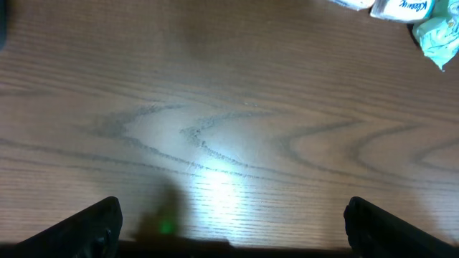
* **range to the teal packet at <435, 33> from gripper tips (centimetres):** 29.1
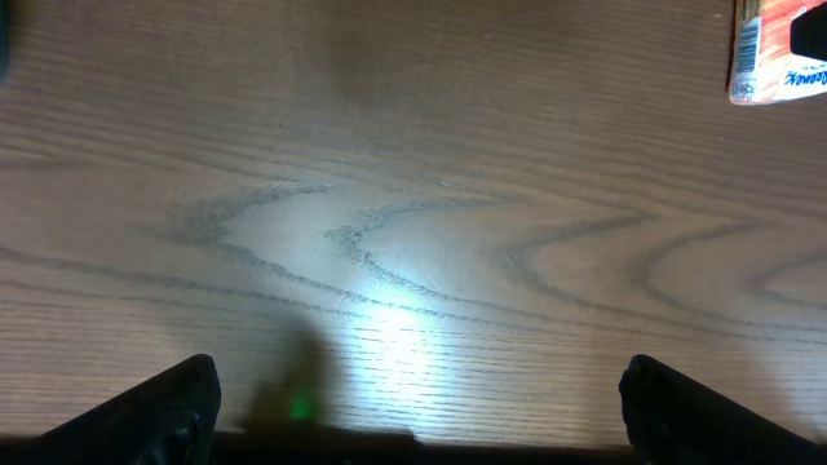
* **range to the orange packet from gripper tips (centimetres):** 28.7
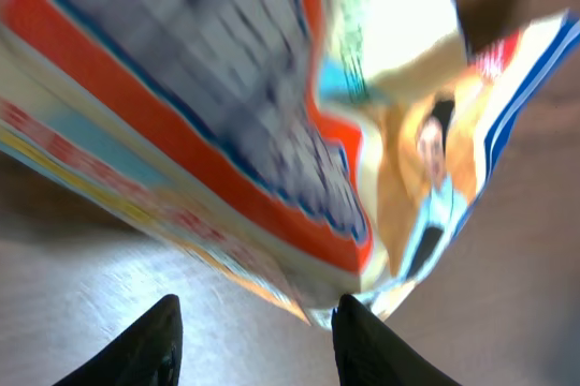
* **range to the packet at <153, 100> from gripper tips (centimetres):** 6.5
